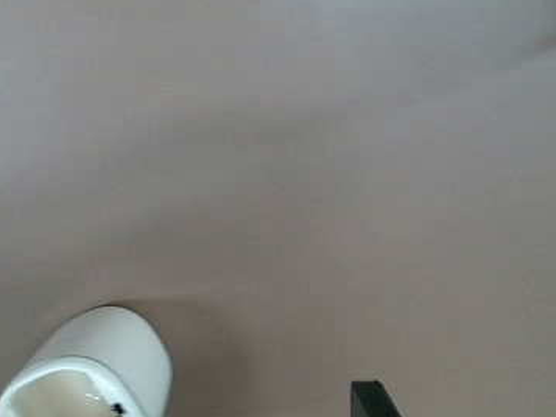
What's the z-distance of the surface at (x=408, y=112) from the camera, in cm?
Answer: 56.7 centimetres
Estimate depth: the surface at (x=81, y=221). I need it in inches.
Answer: 23.9 inches
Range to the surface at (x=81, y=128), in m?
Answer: 0.580 metres
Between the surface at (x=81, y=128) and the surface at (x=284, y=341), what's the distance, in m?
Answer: 0.302 metres
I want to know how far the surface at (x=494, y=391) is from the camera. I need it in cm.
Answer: 64.6 centimetres
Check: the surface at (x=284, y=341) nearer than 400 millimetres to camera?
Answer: no
